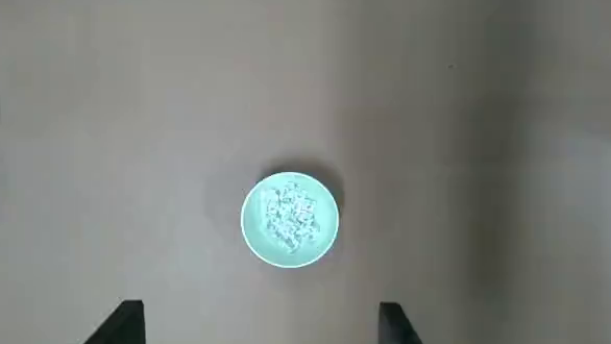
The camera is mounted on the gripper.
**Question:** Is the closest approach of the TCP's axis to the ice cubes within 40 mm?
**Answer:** No

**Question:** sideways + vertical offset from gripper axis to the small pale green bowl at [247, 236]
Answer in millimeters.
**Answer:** Left: 52 mm, down: 83 mm

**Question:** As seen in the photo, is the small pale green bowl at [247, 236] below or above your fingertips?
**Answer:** Above

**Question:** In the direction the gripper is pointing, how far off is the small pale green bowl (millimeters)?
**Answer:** About 405 mm

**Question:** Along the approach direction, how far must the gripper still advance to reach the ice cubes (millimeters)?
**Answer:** About 436 mm

